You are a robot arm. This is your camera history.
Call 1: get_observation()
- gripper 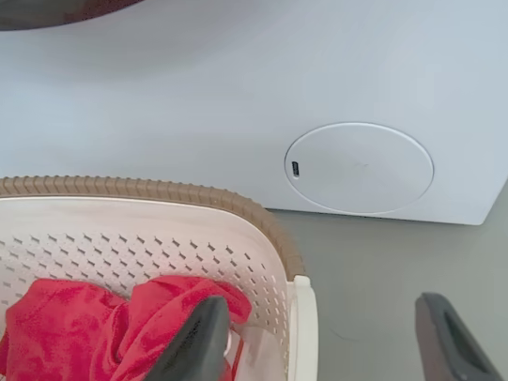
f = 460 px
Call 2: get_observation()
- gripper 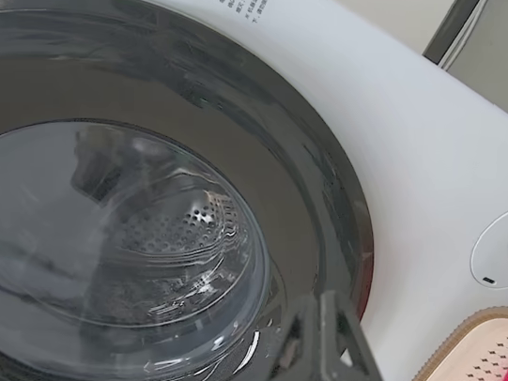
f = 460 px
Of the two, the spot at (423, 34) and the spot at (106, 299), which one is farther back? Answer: The spot at (423, 34).
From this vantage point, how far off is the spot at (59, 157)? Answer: About 43 cm.
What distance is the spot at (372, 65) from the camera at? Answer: About 39 cm.
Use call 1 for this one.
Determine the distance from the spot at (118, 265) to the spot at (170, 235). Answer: About 7 cm.
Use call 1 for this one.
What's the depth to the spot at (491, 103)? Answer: About 27 cm.
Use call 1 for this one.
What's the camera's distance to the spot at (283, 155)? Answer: About 35 cm.
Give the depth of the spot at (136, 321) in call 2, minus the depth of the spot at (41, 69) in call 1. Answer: 21 cm.
